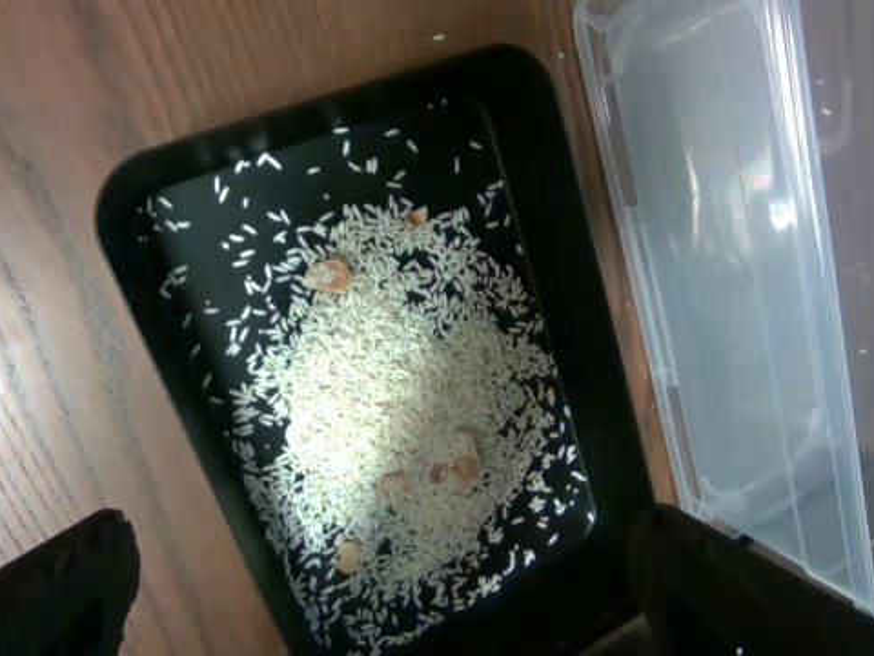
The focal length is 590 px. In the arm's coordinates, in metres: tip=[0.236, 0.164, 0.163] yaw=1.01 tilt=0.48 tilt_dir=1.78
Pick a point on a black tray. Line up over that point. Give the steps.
Black tray: pixel (559, 604)
Where the gripper would land: (239, 356)
Error right in the picture: about 0.167 m
Error up in the picture: about -0.144 m
Picture right, in the arm's axes = (cos(yaw), sin(yaw)) = (cos(1.01), sin(1.01)) = (0.532, 0.847)
Picture up, in the arm's axes = (-sin(yaw), cos(yaw)) = (-0.847, 0.532)
Move = error right * picture right + error up * picture up = 0.167 * (0.532, 0.847) + (-0.144) * (-0.847, 0.532) = (0.211, 0.065) m
New position = tip + move = (0.236, 0.164) + (0.211, 0.065) = (0.447, 0.229) m
Distance to move = sqrt(0.211^2 + 0.065^2) = 0.221 m
Lined up already (within 0.02 m)? 0.221 >= 0.02, so no
